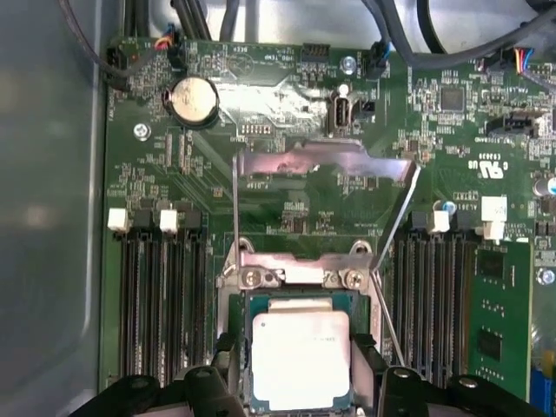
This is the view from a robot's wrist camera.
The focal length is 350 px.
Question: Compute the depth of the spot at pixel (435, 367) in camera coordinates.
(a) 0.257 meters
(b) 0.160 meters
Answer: (b)

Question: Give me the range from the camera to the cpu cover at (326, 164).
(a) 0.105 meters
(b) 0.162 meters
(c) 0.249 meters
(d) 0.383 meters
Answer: (b)

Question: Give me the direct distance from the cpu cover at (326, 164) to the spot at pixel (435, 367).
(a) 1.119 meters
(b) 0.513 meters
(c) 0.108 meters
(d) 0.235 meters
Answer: (c)

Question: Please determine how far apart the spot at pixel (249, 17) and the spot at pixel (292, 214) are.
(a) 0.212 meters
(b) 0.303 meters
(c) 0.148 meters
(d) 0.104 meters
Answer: (d)

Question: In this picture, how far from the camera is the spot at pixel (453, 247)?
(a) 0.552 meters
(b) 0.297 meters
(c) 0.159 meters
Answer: (c)

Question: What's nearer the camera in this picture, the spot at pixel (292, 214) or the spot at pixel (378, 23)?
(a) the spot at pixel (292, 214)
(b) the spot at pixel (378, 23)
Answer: (b)

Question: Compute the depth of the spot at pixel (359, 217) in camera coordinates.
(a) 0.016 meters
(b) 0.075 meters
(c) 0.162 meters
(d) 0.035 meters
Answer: (c)

